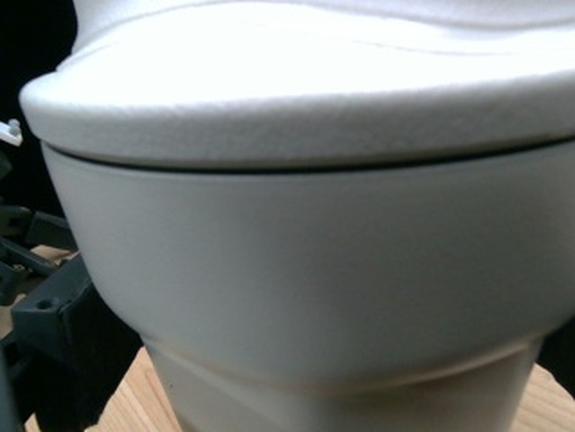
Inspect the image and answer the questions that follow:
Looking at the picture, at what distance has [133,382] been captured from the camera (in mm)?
202

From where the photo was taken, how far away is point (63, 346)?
2.55 inches

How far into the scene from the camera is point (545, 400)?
15.6 cm

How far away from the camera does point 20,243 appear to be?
27.8cm

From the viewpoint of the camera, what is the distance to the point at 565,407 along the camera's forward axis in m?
0.153

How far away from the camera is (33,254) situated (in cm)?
22.2

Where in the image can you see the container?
(345, 224)
